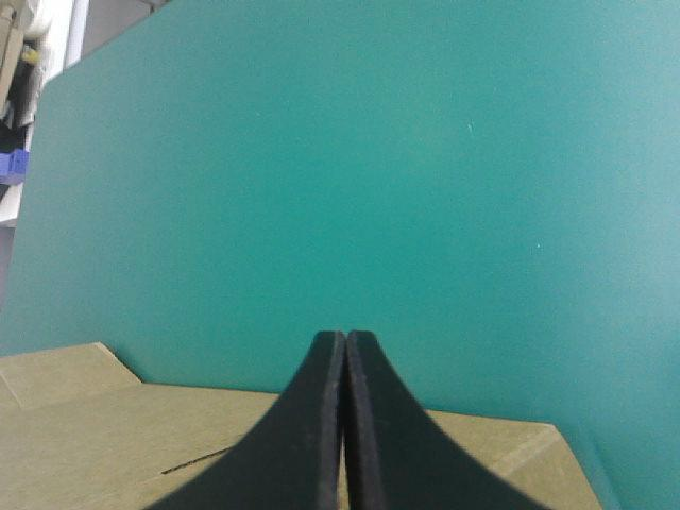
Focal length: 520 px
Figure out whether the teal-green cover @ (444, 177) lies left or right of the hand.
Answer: right
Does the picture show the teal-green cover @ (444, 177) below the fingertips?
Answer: no
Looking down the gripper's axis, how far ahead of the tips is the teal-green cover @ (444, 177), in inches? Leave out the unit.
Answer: 7.1
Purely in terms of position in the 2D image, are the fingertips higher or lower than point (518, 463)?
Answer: higher
